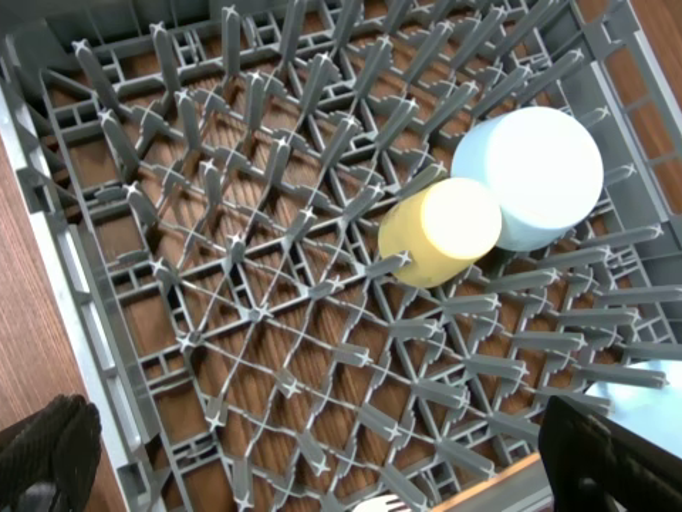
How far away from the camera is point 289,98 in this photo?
1.350ft

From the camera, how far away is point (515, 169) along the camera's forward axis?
35.2cm

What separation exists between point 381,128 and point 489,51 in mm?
140

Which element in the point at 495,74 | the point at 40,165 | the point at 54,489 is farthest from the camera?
the point at 495,74

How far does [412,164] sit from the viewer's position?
41.9cm

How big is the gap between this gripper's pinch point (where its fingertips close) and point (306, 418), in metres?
0.295

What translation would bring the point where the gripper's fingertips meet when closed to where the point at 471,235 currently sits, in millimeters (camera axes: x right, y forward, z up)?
(92, 218, 48)

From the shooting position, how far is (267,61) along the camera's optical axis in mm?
420

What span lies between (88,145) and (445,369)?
0.355 meters

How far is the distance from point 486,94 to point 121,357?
386mm

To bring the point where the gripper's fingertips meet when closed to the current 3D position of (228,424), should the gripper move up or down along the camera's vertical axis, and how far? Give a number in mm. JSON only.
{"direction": "down", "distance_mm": 100}

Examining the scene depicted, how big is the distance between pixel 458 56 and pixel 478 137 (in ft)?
0.373

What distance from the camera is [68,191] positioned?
1.165 feet

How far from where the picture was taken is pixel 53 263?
0.276m

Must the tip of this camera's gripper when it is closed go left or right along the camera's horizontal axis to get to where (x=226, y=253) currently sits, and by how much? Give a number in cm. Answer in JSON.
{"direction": "left", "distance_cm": 8.8}

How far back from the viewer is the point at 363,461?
37.7cm

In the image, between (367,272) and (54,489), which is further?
(367,272)

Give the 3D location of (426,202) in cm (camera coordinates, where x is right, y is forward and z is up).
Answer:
(5.7, 31.4, 3.6)

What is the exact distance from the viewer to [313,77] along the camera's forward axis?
0.376 m

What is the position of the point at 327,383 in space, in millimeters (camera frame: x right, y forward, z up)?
(-11, 374, -103)

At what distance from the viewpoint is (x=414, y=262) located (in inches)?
13.57

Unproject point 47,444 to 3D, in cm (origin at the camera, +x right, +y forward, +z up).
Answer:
(-5.0, 7.6, -3.2)

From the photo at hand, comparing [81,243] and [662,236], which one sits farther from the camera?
[662,236]

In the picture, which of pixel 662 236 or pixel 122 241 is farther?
pixel 662 236

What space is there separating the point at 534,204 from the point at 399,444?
8.55 inches

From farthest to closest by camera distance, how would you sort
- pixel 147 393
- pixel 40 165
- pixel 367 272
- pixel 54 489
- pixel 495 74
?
pixel 495 74 > pixel 367 272 > pixel 147 393 > pixel 40 165 > pixel 54 489

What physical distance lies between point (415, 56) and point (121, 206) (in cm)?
29.1
